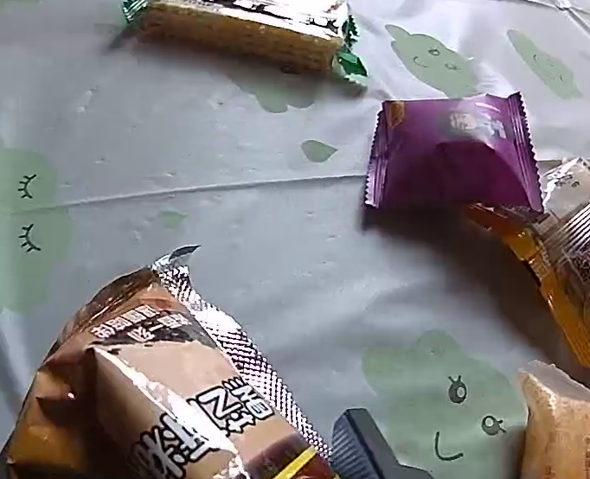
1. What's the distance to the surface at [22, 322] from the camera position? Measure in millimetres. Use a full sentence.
The distance between the lens and the surface at [22, 322] is 125 millimeters.
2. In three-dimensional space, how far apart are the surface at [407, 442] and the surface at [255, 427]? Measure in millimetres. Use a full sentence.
Going straight from the surface at [407, 442] to the surface at [255, 427] covers 62 millimeters.
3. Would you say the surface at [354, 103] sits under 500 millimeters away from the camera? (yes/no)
yes
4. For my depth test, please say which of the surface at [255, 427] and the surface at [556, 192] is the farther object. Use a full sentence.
Depth comparison of the surface at [255, 427] and the surface at [556, 192]: the farther is the surface at [556, 192].
